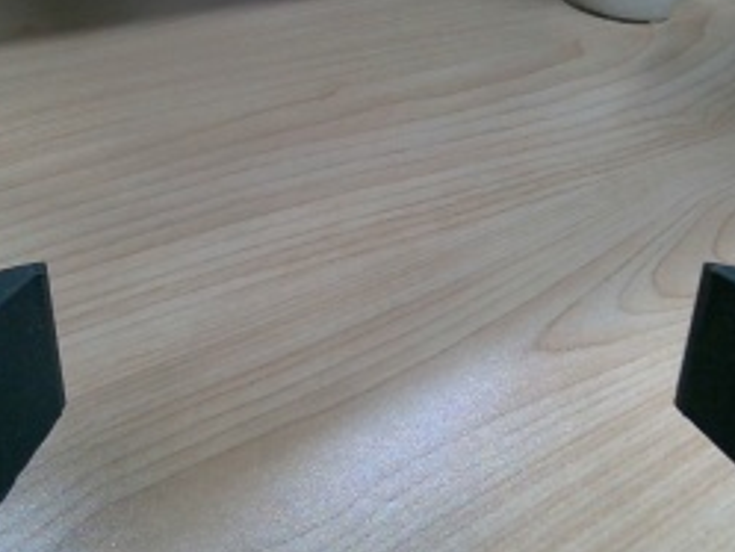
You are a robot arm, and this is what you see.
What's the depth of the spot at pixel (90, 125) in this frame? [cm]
Estimated at 25.8 centimetres.

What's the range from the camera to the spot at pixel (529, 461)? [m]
0.178 metres from the camera.

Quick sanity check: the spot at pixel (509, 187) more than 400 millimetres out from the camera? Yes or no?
no

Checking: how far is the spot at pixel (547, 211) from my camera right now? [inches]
Approximately 10.4 inches.

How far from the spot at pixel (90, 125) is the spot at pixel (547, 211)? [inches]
roughly 7.6 inches

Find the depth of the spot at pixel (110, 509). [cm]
14.8 centimetres, roughly.

